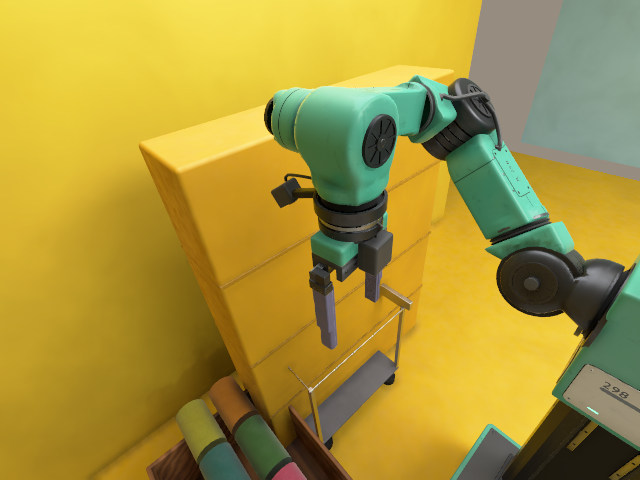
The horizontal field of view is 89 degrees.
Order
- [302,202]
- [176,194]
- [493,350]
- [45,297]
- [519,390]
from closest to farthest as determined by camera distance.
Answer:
[176,194] < [302,202] < [45,297] < [519,390] < [493,350]

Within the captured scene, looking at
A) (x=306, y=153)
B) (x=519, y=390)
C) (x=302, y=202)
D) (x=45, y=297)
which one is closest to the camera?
(x=306, y=153)

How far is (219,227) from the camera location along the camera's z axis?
2.195ft

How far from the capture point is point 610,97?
9.228 ft

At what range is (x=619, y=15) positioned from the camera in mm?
2557

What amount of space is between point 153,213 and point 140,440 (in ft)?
3.44

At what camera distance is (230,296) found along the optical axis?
2.525ft

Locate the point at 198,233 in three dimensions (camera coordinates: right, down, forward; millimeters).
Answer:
(-243, -13, 648)

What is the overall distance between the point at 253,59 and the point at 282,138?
0.91 m

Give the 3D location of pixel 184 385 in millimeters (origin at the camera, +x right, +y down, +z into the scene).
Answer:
(-601, 645, 1434)

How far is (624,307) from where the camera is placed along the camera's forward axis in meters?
0.33

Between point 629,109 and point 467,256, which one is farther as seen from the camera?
point 629,109

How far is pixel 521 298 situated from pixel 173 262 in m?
1.07

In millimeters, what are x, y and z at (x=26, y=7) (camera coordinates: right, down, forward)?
(-612, -485, 674)

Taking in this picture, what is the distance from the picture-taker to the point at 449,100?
1.373 ft

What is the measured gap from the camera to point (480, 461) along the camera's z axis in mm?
1036

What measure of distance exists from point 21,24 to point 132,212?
482 mm

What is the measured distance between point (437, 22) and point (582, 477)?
1767mm

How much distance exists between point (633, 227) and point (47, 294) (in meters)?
3.25

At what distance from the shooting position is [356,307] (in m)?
1.22

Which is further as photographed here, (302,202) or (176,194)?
(302,202)

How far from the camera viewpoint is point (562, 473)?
29.76 inches

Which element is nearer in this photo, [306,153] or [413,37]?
[306,153]
